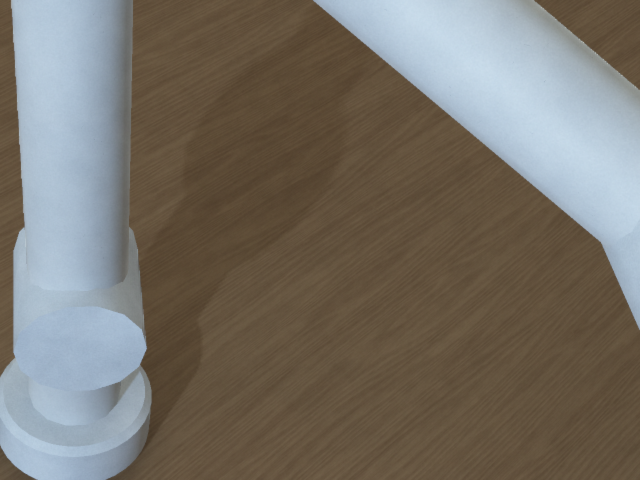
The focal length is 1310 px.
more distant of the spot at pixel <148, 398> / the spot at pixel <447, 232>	The spot at pixel <447, 232>.
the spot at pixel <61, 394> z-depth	702 mm.
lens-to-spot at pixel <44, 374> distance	669 mm.
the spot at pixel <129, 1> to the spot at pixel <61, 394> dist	245 mm.
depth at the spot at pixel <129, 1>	551 mm.
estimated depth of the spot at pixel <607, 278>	925 mm.
